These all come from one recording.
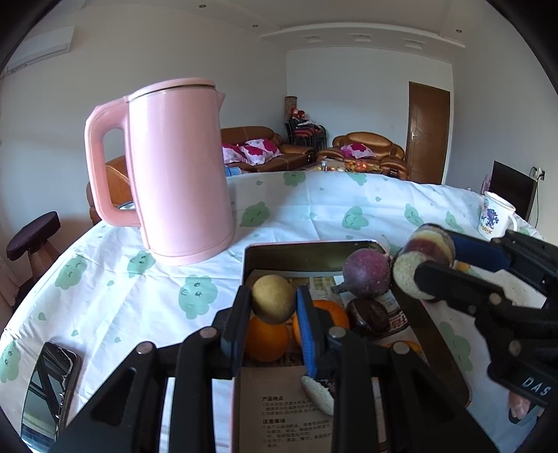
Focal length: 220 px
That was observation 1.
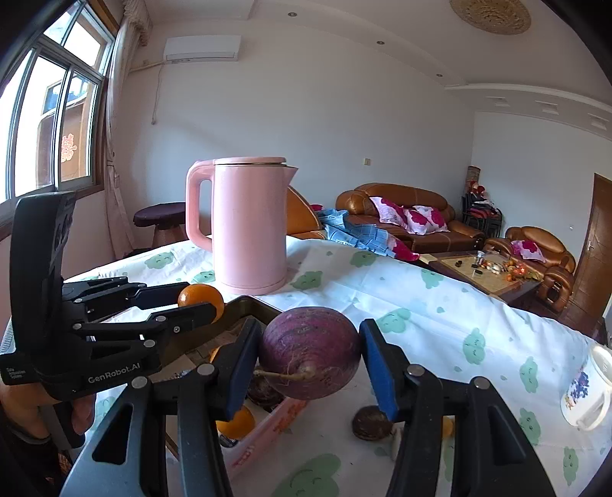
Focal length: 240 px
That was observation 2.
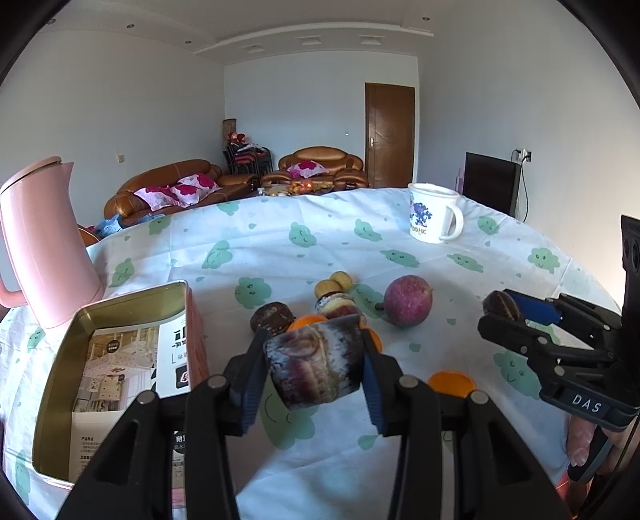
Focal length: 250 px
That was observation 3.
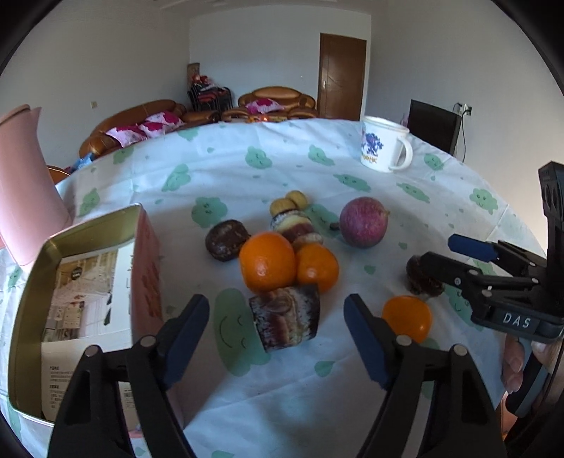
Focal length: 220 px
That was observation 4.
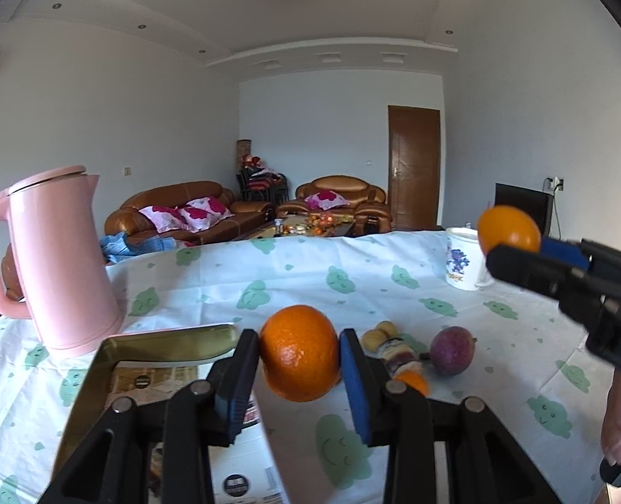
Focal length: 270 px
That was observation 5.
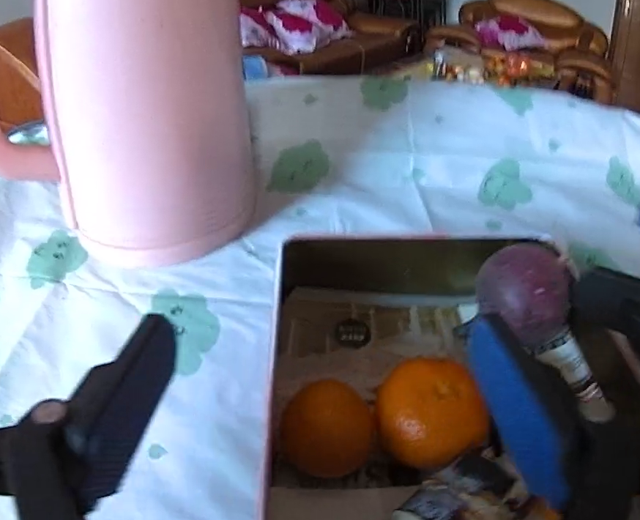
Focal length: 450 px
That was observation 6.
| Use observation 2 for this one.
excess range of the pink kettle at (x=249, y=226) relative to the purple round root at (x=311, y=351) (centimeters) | 26.3 |
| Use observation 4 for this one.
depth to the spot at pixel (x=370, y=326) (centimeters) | 7.9 |
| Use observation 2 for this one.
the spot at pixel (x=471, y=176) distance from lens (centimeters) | 345.3 |
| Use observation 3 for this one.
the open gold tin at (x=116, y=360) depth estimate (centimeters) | 17.6 |
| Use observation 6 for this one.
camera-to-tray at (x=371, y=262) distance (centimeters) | 23.5 |
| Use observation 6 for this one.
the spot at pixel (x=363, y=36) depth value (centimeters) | 292.8 |
